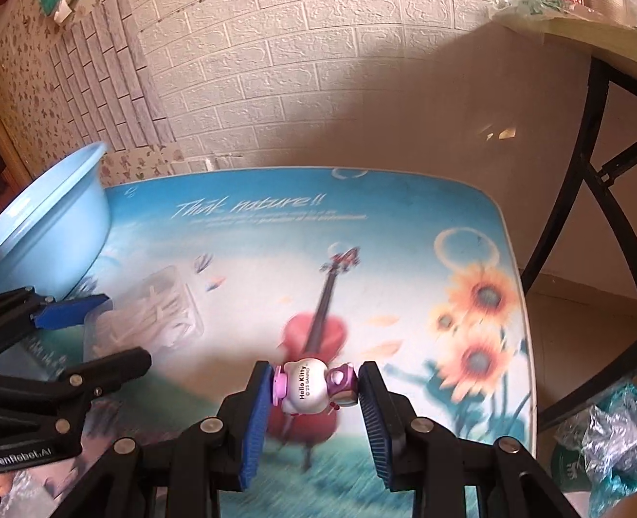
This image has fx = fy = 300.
How far is the low table at column 411, row 230 from where the picture was taken, in millimeters? No need to be exact.
215 mm.
How far into the scene is point column 128, row 434, counting from the camera, in millimeters? No need to be exact.
122 mm.
Find the distance between point column 380, row 69 and the camera. (in millimeters) No need to be exact.
529 mm.
Depth-wise, point column 100, row 411 or point column 158, row 153: which comes first?
Point column 100, row 411.
Tell me how much more distant point column 100, row 110 is than point column 483, row 483. (in millimeters) No need to be exact.
744 mm.
Give the depth of point column 99, row 82 relative to the camera. (in millimeters) No need to be exact.
700 mm.
Roughly how far is the low table at column 411, row 230 from point column 100, row 110 in the actual scene, in millimeters? No need to be exact.
1199 mm.
